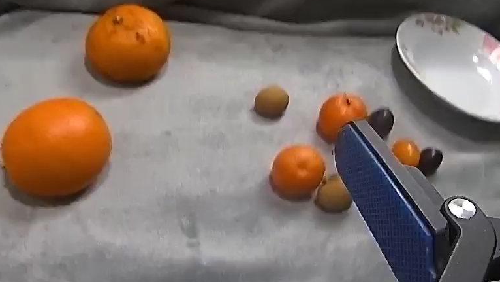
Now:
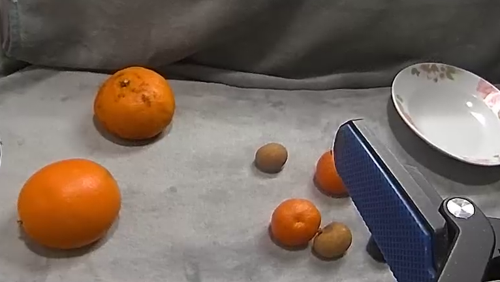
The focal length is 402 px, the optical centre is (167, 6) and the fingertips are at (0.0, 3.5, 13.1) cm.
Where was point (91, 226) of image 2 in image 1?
[80, 171]
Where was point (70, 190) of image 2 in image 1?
[57, 131]
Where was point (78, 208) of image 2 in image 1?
[65, 151]
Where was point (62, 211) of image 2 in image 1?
[48, 154]
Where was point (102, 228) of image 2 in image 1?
[91, 174]
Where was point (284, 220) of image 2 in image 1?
[286, 167]
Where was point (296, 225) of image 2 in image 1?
[299, 173]
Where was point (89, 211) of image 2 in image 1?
[77, 154]
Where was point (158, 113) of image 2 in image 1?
[152, 52]
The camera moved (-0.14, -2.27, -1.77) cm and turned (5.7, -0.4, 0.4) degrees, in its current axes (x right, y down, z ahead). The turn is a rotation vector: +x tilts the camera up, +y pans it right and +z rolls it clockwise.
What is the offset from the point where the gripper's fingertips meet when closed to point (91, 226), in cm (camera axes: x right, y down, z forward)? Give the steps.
Same point in image 1: (80, 171)
Lens distortion: too large to triangulate
Estimated depth ≈ 23.7 cm
Right of the camera ≈ -5.1 cm
Down from the camera ≈ 14.7 cm
From the fingertips = (right, down, depth) - fingertips = (-5.1, 14.7, 23.7) - (0.0, 3.5, 13.1) = (-5.1, 11.2, 10.6) cm
If I closed now, would that point be between the fingertips? no
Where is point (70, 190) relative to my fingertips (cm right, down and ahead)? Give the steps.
Same point in image 1: (57, 131)
Lens distortion: too large to triangulate
Estimated depth ≈ 24.1 cm
Right of the camera ≈ -6.4 cm
Down from the camera ≈ 12.1 cm
From the fingertips = (right, down, depth) - fingertips = (-6.4, 12.1, 24.1) - (0.0, 3.5, 13.1) = (-6.4, 8.6, 11.0) cm
If I closed now, would that point be between the fingertips? no
